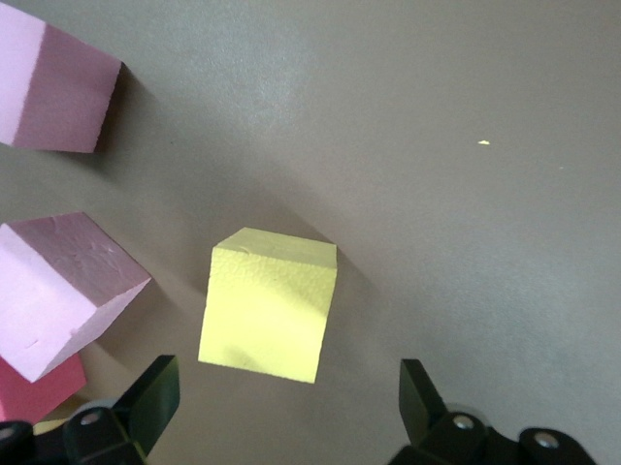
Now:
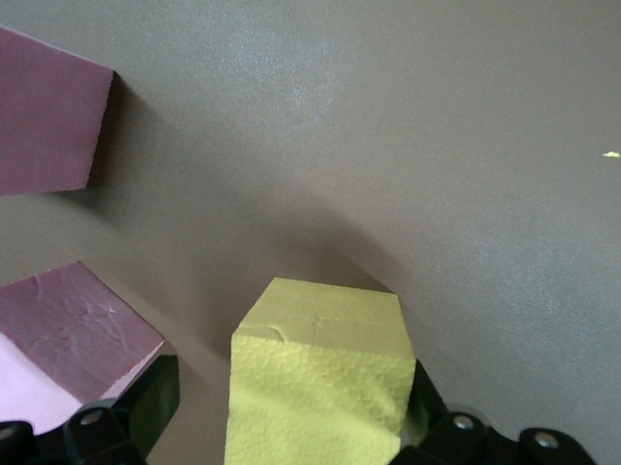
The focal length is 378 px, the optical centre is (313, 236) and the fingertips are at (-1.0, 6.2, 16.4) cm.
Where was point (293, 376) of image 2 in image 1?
[254, 279]
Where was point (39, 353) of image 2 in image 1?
[61, 267]
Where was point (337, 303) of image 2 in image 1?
[289, 243]
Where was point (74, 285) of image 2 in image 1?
[81, 228]
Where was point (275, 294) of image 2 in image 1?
[244, 234]
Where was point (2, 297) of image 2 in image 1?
[31, 227]
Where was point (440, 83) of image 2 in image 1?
[367, 84]
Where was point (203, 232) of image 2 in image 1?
[186, 190]
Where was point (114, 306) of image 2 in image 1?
[111, 247]
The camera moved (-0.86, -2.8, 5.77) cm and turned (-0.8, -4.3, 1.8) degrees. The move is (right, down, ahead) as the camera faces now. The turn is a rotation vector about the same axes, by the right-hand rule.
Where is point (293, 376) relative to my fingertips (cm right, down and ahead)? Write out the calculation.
In image 1: (254, 279)
Lens distortion: small
With the camera's turn undone = (254, 279) rotated by (0.8, 4.3, -1.8) degrees = (284, 275)
Parallax in y = 275 - 376 = -101 px
Pixels from centre = 275 - 236 = 39 px
Depth = (focal length * move down - pixels from centre * move ahead) / parallax = (378 * (-2.8) - 39 * 5.77) / (-101) = (-1058.4 - 225.03) / (-101) = -1283.43 / (-101) = 12.7 cm
Right of the camera = (x - centre x) * depth / focal length = (293 - 313) * 12.7 / 378 = -0.7 cm
Down from the camera = (y - centre y) * depth / focal length = (376 - 236) * 12.7 / 378 = 4.7 cm
Offset = (right, down, depth) - fingertips = (-0.7, 4.7, 12.7) - (-1.0, 6.2, 16.4) = (0.3, -1.5, -3.7) cm
Between the fingers? maybe
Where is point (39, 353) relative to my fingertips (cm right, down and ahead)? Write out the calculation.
In image 1: (61, 267)
Lens distortion: small
With the camera's turn undone = (61, 267) rotated by (0.8, 4.3, -1.8) degrees = (101, 268)
Parallax in y = 268 - 353 = -85 px
Pixels from centre = 268 - 236 = 32 px
Depth = (focal length * move down - pixels from centre * move ahead) / parallax = (378 * (-2.8) - 32 * 5.77) / (-85) = (-1058.4 - 184.64) / (-85) = -1243.04 / (-85) = 14.6 cm
Right of the camera = (x - centre x) * depth / focal length = (39 - 313) * 14.6 / 378 = -10.6 cm
Down from the camera = (y - centre y) * depth / focal length = (353 - 236) * 14.6 / 378 = 4.5 cm
Offset = (right, down, depth) - fingertips = (-10.6, 4.5, 14.6) - (-1.0, 6.2, 16.4) = (-9.6, -1.7, -1.8) cm
Between the fingers? no
